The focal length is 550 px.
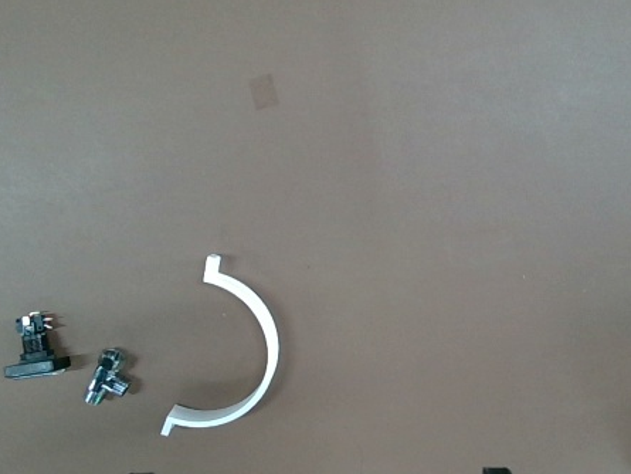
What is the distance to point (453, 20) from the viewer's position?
52.0 cm

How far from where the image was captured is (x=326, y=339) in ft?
1.843

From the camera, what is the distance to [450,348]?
553 millimetres

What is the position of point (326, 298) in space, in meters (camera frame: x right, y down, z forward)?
(0.012, 0.063, 0.557)

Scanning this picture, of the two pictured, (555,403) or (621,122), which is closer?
(621,122)

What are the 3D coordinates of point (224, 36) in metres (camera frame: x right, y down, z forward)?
(-0.084, -0.188, 0.538)

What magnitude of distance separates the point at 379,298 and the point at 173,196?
22.8cm

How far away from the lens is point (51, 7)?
0.548 m

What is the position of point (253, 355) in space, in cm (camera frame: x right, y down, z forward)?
(-6.4, 12.3, 56.9)

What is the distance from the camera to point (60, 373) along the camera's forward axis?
585 mm

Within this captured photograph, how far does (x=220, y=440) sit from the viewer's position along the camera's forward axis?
58.2 cm

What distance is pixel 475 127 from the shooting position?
0.528m

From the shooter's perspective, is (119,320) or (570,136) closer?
(570,136)

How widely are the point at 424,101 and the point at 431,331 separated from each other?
0.228 metres

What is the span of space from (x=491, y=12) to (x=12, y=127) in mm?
473

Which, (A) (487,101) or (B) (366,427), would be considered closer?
(A) (487,101)

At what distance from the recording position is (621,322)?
21.15 inches

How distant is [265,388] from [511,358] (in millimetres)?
256

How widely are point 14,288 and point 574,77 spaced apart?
595 millimetres

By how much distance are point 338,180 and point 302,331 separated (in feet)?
0.514

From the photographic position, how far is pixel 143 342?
0.576 meters
